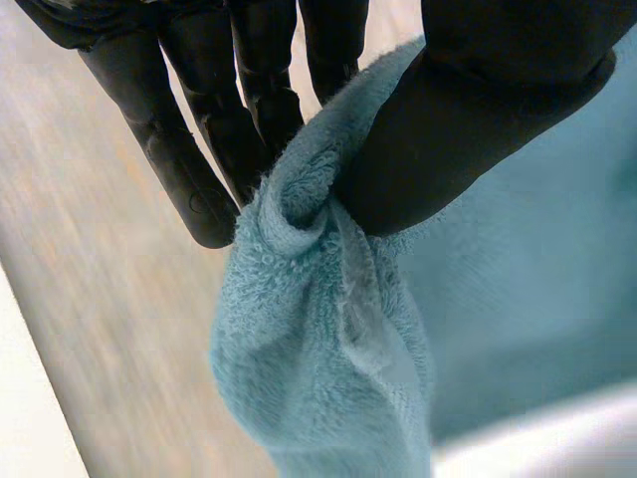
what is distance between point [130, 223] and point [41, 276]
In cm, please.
About 14.6 centimetres.
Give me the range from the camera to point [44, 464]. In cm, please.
About 46.4 centimetres.
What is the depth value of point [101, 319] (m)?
About 0.555 metres.
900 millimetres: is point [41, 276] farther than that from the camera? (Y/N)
N.
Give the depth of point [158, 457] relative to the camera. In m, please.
About 0.527 metres.
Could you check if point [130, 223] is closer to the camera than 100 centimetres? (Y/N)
Y.
